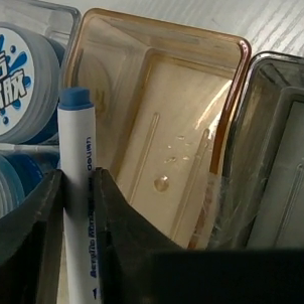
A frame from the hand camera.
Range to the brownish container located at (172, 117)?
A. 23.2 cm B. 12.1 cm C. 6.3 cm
A. 23.2 cm
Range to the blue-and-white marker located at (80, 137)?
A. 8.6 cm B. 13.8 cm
B. 13.8 cm
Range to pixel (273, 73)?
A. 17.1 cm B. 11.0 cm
A. 17.1 cm
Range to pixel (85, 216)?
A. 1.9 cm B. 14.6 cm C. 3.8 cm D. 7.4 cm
B. 14.6 cm
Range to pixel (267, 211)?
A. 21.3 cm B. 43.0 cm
A. 21.3 cm
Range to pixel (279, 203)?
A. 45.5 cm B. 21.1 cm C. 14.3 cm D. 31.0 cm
B. 21.1 cm
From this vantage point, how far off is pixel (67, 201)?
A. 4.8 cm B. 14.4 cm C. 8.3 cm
B. 14.4 cm
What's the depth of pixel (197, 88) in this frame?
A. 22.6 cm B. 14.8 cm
A. 22.6 cm
